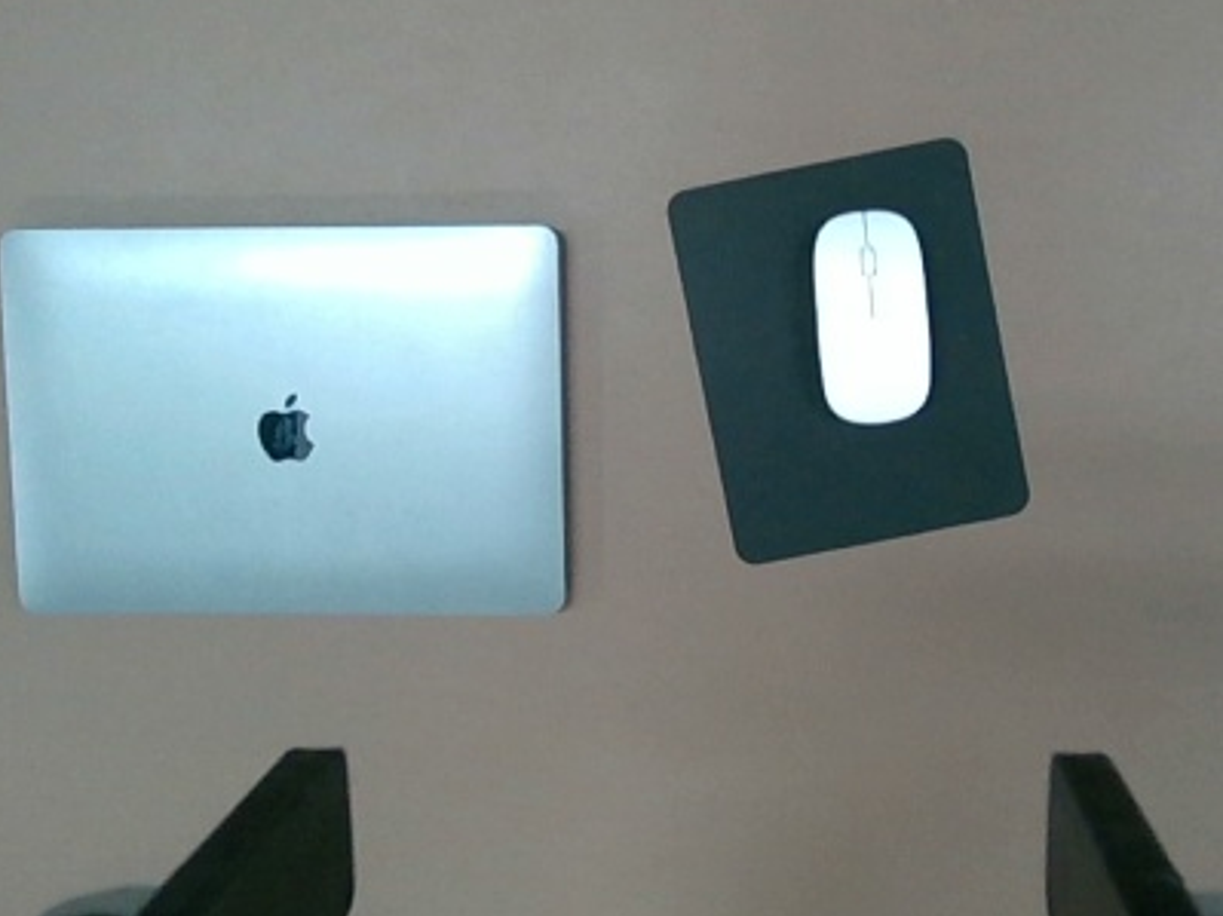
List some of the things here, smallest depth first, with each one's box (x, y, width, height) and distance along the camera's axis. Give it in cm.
- white computer mouse: [812, 208, 120, 218]; 63.3 cm
- silver laptop: [0, 227, 567, 389]; 64.4 cm
- black mouse pad: [668, 141, 359, 423]; 65.3 cm

